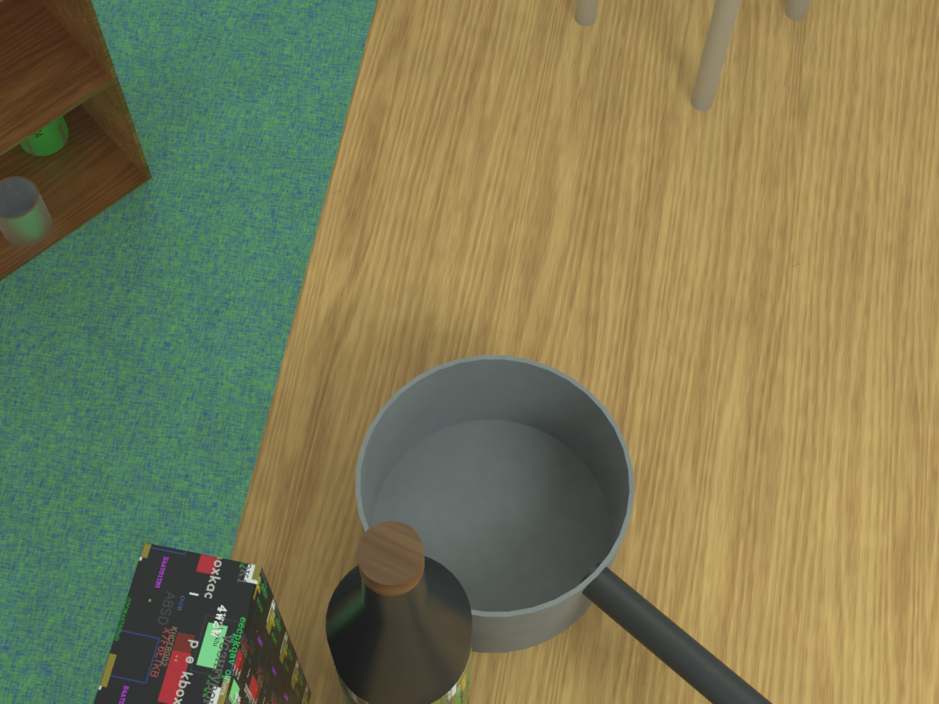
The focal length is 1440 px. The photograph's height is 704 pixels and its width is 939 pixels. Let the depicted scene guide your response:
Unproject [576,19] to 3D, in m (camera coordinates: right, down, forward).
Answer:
(0.085, -0.264, 1.149)

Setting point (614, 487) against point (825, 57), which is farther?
point (825, 57)

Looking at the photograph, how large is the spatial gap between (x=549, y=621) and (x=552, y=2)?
0.525m

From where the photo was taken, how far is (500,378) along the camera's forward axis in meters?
0.939

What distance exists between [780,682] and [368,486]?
11.47 inches

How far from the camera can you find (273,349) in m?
2.036

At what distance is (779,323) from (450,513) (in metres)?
0.277

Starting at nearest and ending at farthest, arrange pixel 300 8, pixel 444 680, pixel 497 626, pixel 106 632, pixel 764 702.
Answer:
pixel 444 680 → pixel 764 702 → pixel 497 626 → pixel 106 632 → pixel 300 8

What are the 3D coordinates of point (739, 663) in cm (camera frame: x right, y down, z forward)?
(17.3, 20.0, 92.7)

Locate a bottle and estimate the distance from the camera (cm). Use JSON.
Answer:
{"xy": [400, 624], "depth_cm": 69.3}

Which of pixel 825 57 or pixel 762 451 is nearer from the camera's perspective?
pixel 762 451

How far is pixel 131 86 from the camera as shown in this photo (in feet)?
7.317

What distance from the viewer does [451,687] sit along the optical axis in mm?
765

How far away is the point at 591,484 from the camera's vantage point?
0.975m

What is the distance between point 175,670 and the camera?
0.655 m

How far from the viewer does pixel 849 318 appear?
1037 millimetres

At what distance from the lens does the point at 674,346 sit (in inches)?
40.40

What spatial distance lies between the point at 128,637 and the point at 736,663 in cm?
42.8
